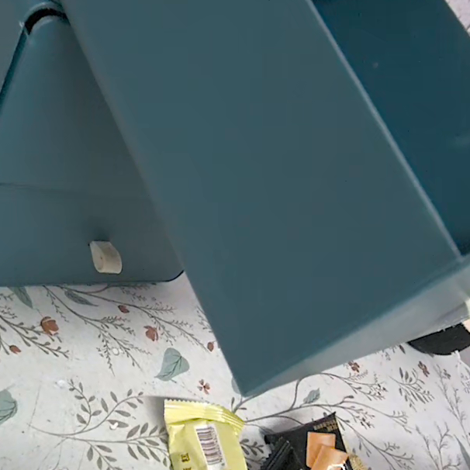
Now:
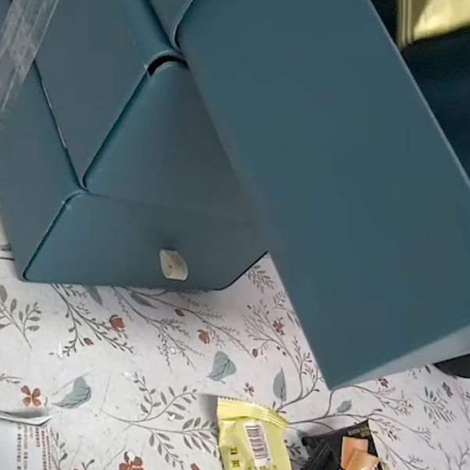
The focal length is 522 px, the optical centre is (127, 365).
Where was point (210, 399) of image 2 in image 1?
[158, 401]
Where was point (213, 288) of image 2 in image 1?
[161, 280]
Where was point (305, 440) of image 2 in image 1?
[268, 438]
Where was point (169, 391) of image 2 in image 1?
[111, 396]
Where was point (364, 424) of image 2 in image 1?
[331, 416]
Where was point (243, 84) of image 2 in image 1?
[125, 31]
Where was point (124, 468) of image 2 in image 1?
out of view
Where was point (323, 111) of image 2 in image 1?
[212, 51]
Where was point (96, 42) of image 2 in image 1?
out of view
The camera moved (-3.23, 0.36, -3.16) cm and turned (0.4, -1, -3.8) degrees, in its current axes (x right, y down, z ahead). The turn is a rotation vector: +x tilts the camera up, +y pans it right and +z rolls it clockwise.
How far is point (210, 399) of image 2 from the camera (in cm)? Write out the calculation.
In image 1: (158, 401)
Lens distortion: small
Without the rotation = (158, 401) rotated by (-0.4, 1, 3.8) degrees = (165, 407)
Shift in x = 165 - 210 = -45 px
Pixels from centre = 165 - 127 = 38 px
Depth = (focal length * move right - pixels from centre * move ahead) / shift = (522 * (-3.23) - 38 * (-3.16)) / (-45) = (-1686.06 - (-120.08)) / (-45) = -1565.98 / (-45) = 34.8 cm
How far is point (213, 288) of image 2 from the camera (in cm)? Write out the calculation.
In image 1: (161, 280)
Lens distortion: small, but non-square pixels can throw off triangulation
Estimated depth ~ 40.6 cm
